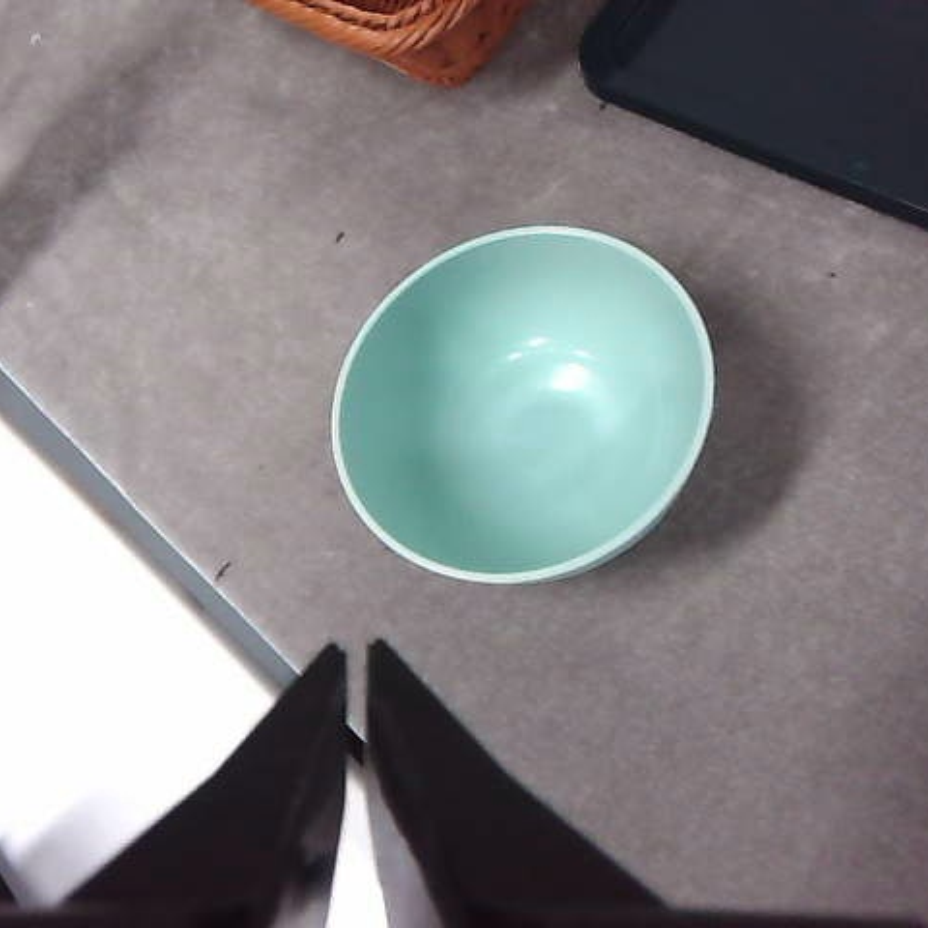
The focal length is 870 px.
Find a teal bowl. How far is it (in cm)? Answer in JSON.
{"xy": [522, 403], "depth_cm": 32.7}
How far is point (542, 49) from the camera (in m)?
0.380
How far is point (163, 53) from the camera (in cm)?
48.7
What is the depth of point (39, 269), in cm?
46.8
